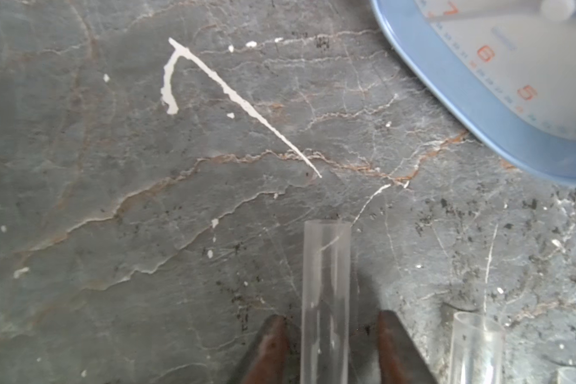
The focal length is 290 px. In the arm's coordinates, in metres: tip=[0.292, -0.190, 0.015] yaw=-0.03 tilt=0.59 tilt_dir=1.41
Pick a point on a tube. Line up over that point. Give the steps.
Tube: at (326, 268)
Going straight down, the gripper lands at: (329, 327)
Gap right in the image ≈ -0.002 m
Gap up in the image ≈ 0.019 m
Image right, in the arm's axes = (cos(yaw), sin(yaw)) = (cos(-0.03), sin(-0.03)) = (1.000, -0.030)
Image up, in the arm's axes = (-sin(yaw), cos(yaw)) = (0.030, 1.000)
Move = gap right × image right + gap up × image up = -0.002 × (1.000, -0.030) + 0.019 × (0.030, 1.000) = (-0.001, 0.019) m
Target = tip + move = (0.292, -0.190) + (-0.001, 0.019) = (0.291, -0.171) m
Distance to move = √((-0.001)² + 0.019²) = 0.019 m
Lined up already (within 0.02 m)? 0.019 < 0.02, so yes
